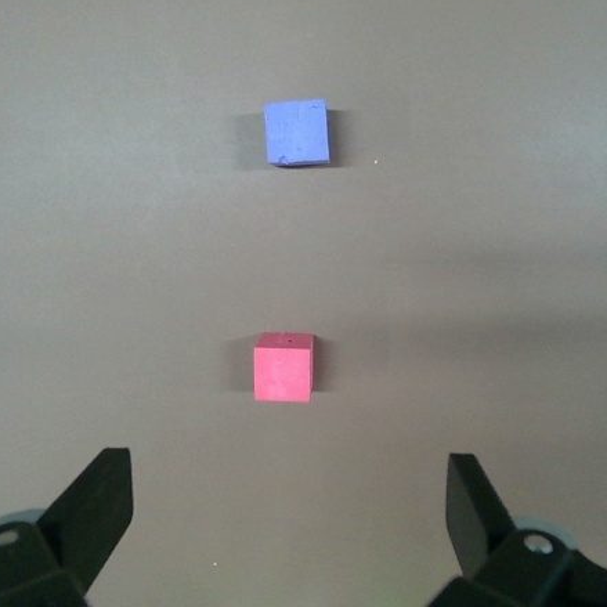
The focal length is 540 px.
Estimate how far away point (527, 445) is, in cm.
63.5
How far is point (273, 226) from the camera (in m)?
0.600
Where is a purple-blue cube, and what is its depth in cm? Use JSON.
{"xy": [296, 123], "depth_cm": 52.4}
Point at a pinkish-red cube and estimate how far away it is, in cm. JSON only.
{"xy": [284, 354], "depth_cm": 56.3}
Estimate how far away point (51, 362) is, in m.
0.634
